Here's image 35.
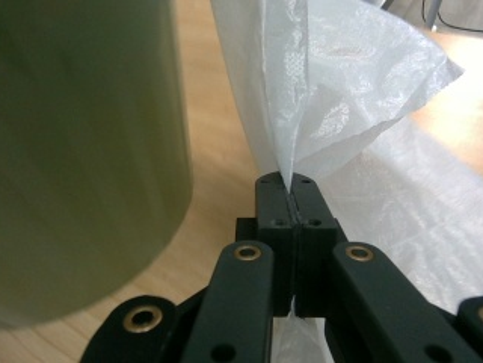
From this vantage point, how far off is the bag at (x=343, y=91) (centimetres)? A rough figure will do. 15
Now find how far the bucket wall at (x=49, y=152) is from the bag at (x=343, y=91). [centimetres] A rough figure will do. 12
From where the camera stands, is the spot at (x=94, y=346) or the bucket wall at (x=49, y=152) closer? spot at (x=94, y=346)
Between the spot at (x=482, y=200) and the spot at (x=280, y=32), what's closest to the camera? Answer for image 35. spot at (x=280, y=32)
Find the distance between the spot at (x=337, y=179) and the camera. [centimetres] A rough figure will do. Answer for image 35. 20
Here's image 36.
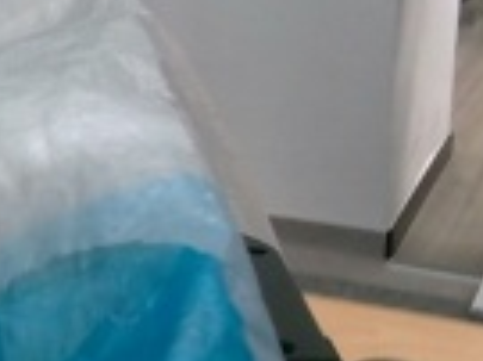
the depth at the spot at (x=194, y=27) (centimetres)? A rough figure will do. 191
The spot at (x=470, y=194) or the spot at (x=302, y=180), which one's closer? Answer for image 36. spot at (x=302, y=180)
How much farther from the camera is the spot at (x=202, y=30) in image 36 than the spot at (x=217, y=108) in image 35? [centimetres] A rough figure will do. 164
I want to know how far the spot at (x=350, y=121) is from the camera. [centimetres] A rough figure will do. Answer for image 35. 14
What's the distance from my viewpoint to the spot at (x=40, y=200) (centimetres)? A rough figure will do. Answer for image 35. 11
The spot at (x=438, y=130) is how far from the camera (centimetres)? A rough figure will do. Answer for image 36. 234
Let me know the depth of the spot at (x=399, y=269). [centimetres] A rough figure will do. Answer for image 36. 188
